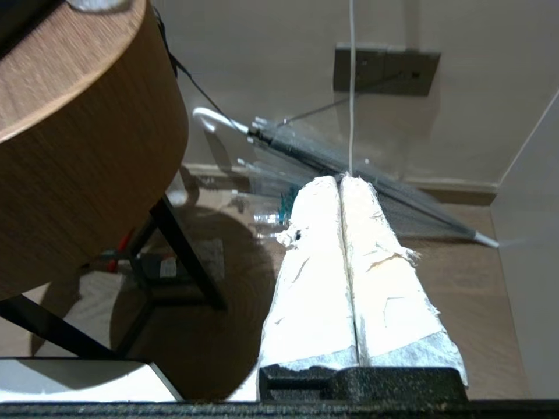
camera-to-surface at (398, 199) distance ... 78.6 centimeters
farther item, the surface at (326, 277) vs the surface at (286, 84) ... The surface at (286, 84)
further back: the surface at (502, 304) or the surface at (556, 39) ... The surface at (502, 304)
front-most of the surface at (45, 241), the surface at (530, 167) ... The surface at (45, 241)
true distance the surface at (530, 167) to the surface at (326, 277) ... 80.4 centimeters
